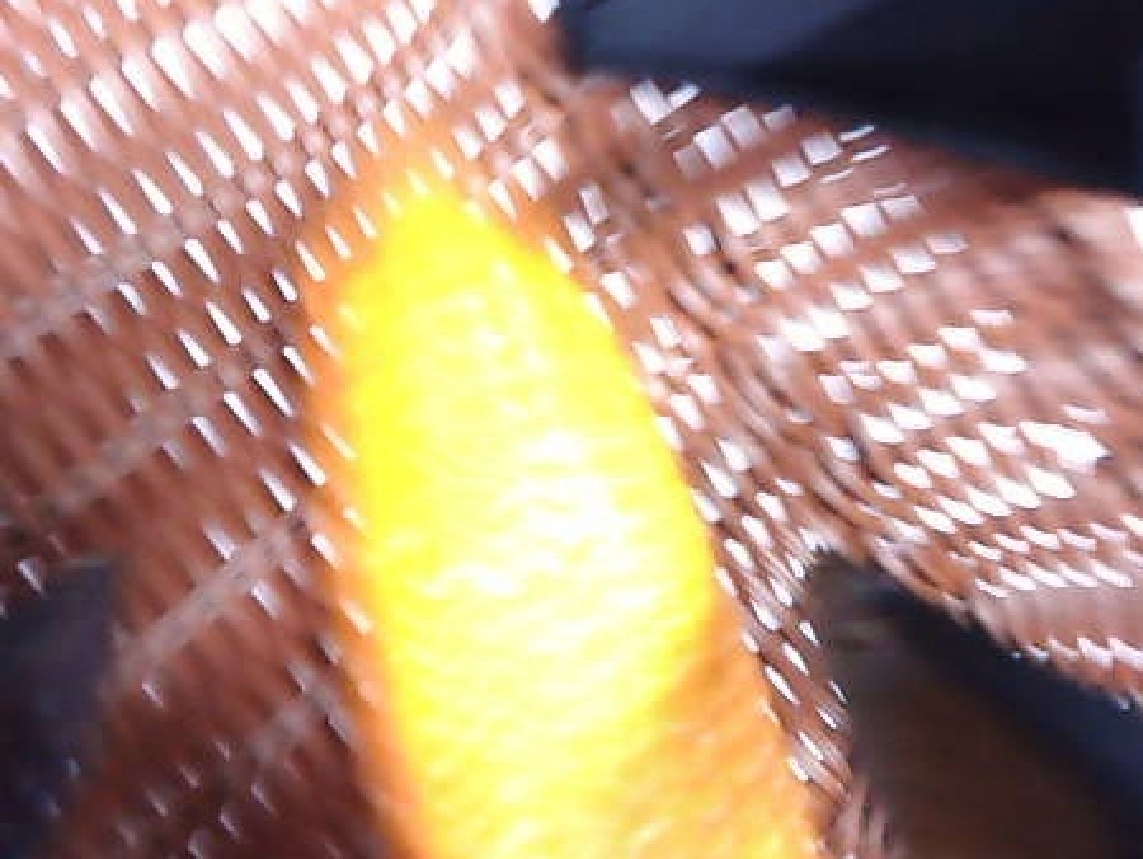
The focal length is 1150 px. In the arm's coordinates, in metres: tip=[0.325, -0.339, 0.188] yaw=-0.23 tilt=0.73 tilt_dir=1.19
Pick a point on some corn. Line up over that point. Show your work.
Corn: at (549, 613)
Where the gripper would land: (465, 590)
Offset right in the image ≈ 0.003 m
Offset up in the image ≈ -0.008 m
Image right, in the arm's axes = (cos(yaw), sin(yaw)) = (cos(-0.23), sin(-0.23)) = (0.974, -0.228)
Image up, in the arm's axes = (-sin(yaw), cos(yaw)) = (0.228, 0.974)
Move = offset right · image right + offset up · image up = 0.003 · (0.974, -0.228) + (-0.008) · (0.228, 0.974) = (0.001, -0.008) m
New position = tip + move = (0.325, -0.339) + (0.001, -0.008) = (0.326, -0.347) m
Length of the move = √(0.001² + (-0.008)²) = 0.008 m
Lined up before moving (within 0.02 m)? 0.008 < 0.02, so yes
